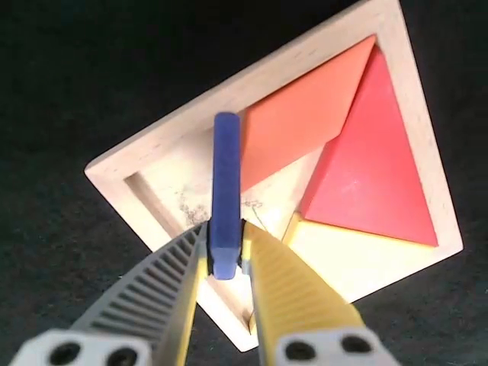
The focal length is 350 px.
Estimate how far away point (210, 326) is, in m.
0.18
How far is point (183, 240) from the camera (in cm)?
11.1
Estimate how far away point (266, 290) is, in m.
0.09
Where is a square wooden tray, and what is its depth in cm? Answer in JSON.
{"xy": [155, 177], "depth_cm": 13.6}
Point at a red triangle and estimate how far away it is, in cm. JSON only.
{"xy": [364, 187], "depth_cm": 14.2}
